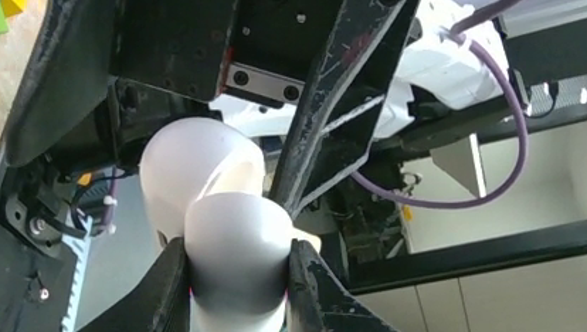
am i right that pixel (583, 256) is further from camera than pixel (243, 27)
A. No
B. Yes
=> B.
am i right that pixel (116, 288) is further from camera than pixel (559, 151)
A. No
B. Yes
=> A.
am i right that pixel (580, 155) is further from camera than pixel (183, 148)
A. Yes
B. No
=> A.
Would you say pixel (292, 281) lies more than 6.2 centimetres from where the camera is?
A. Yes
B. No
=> A.
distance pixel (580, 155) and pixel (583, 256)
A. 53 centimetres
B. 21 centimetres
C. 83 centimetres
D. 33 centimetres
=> C.
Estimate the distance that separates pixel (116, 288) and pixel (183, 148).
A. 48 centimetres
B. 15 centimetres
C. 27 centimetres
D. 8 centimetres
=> A.
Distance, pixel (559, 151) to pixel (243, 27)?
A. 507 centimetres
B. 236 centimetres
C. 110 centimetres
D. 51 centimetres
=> A.
